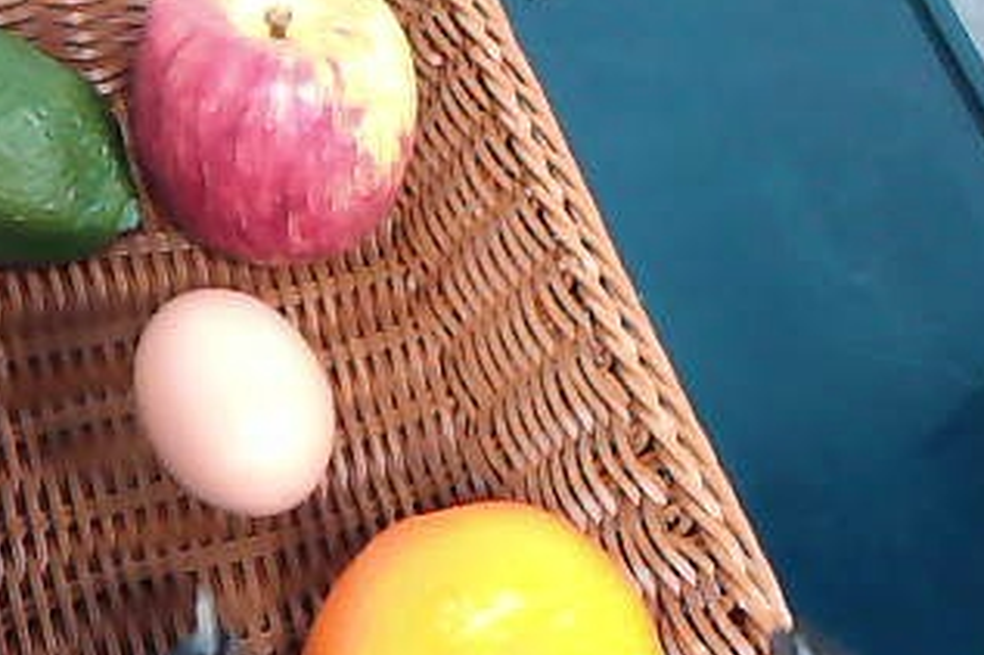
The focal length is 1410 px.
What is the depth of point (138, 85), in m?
0.341
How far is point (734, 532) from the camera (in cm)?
31.6
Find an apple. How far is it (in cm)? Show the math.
Location: (271, 94)
Opposite edges: (131, 111), (414, 111)
Size in the image = 414 - 131 = 283 px
Physical size: about 6.8 cm
Distance from the camera = focal length * physical size / size in the image = 1410 * 6.8 / 283 = 33.9 cm
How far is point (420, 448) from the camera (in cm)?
37.0
